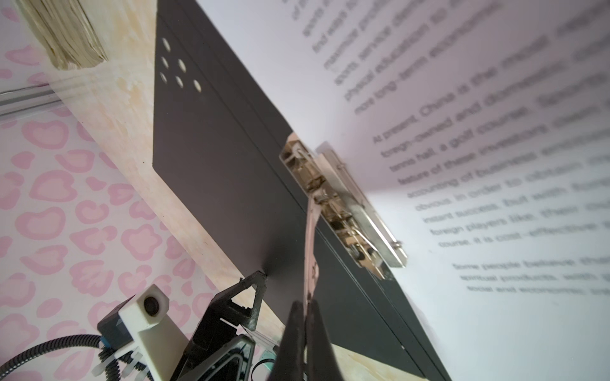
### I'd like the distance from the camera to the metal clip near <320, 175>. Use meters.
The distance from the camera to the metal clip near <320, 175> is 0.110 meters.

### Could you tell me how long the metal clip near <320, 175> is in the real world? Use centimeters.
Along its longest axis, the metal clip near <320, 175> measures 8.7 centimeters.

